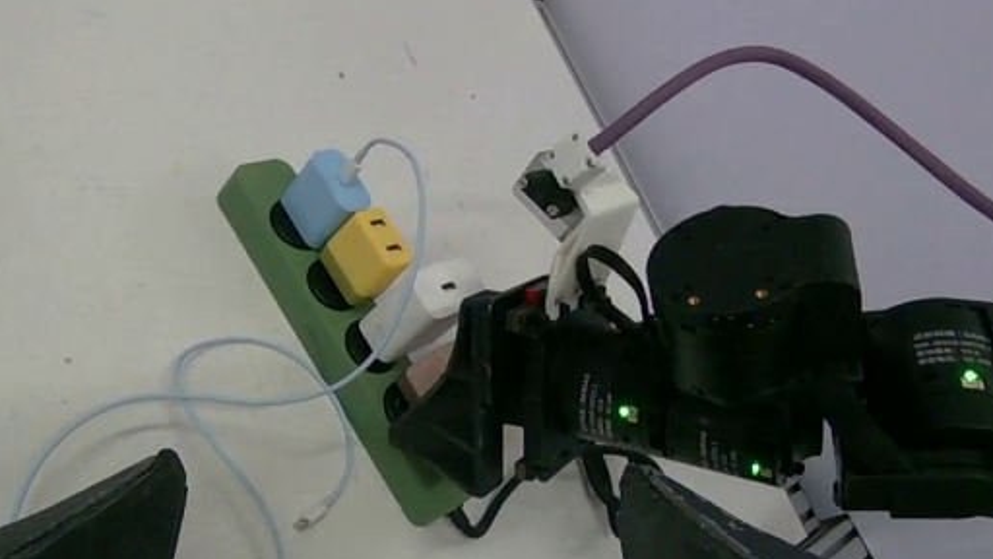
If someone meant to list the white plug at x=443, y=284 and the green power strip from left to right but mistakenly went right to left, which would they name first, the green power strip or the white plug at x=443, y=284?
the white plug
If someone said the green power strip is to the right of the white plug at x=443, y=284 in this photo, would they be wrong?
yes
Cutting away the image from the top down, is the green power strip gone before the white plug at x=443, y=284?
yes
